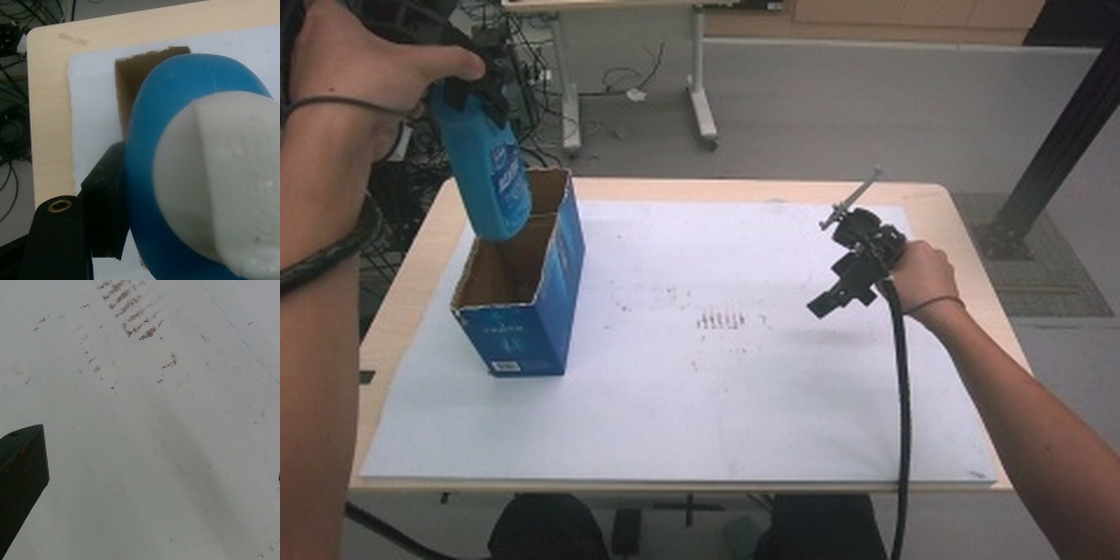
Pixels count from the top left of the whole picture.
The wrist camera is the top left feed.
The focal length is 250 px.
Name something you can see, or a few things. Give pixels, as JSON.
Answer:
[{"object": "white cap", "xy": [238, 184]}, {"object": "box", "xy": [127, 88]}]

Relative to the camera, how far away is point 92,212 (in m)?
0.076

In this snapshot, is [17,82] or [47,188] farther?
[17,82]

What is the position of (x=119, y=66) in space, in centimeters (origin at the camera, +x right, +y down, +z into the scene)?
(-2.5, -9.5, 33.2)

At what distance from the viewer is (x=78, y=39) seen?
1.796 ft

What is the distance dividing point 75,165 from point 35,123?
0.398 ft

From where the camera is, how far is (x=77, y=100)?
0.513m

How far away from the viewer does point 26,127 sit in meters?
1.201

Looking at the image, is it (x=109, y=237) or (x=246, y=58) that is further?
(x=246, y=58)

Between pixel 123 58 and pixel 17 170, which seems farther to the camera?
pixel 17 170

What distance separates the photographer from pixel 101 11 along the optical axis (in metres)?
1.314

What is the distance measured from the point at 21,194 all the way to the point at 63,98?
80.5 centimetres

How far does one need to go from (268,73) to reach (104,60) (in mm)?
322

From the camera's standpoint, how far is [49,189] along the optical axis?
0.499m

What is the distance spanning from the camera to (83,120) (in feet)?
1.652

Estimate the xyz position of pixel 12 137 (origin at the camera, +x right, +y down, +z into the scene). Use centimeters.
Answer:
(-55.1, -1.3, 120.4)

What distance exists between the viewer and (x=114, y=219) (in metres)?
0.076
